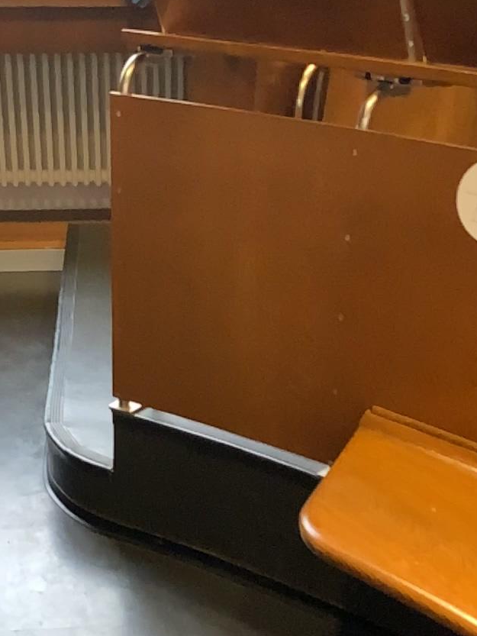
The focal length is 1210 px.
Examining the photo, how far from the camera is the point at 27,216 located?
4.69m

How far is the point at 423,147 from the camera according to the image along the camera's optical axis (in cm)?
207

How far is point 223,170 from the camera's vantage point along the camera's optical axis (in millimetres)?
2291

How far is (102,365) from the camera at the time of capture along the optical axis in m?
3.18

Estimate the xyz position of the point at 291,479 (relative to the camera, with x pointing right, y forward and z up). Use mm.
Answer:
(106, 2413, -323)

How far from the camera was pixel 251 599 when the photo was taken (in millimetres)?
2525

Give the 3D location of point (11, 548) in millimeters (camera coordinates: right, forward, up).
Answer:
(-513, 2694, -520)

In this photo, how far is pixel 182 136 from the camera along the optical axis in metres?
2.32

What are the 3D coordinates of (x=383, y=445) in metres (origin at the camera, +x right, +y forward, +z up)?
(0.25, 2.11, -0.22)

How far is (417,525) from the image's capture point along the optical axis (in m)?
1.90

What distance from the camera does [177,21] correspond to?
2377 millimetres

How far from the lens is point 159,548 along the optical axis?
8.80 feet
